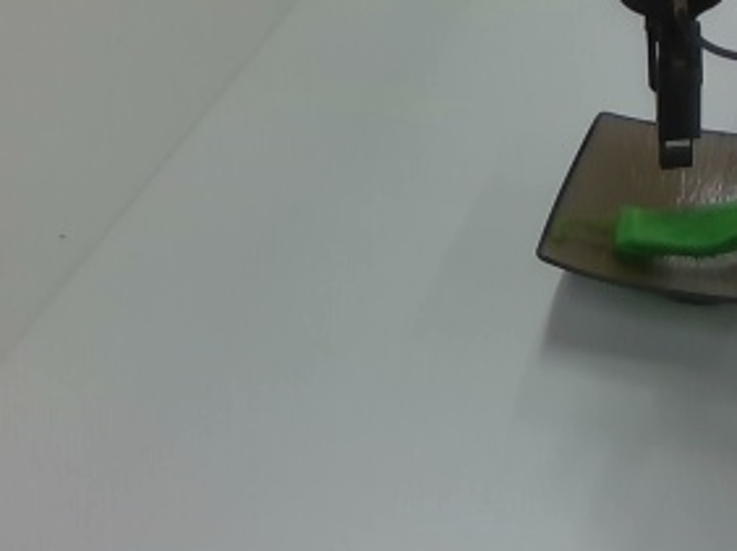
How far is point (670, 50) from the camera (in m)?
1.021
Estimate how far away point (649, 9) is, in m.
1.016
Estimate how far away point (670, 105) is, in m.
1.022
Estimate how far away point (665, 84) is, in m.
1.012
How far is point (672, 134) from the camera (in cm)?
103.6
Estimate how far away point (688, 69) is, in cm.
100.4
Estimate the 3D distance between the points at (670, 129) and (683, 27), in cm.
6.6
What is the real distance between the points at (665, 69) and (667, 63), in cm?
0.4
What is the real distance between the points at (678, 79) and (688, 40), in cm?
3.1
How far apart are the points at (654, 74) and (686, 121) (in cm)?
3.9
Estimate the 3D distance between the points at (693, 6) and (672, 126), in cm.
7.9
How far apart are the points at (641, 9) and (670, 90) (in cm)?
5.5
